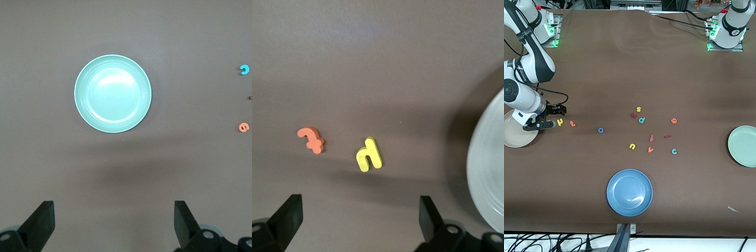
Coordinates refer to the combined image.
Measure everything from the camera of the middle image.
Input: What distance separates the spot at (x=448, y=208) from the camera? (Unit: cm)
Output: 22.3 centimeters
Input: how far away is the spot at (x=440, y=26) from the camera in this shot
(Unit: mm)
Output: 177 millimeters
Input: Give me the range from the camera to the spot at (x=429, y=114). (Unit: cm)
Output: 19.8 centimeters
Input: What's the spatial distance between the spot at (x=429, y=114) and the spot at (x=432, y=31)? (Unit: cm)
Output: 7.4 centimeters
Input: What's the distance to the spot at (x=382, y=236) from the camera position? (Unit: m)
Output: 0.241 meters
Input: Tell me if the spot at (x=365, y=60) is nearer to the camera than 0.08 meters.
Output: No
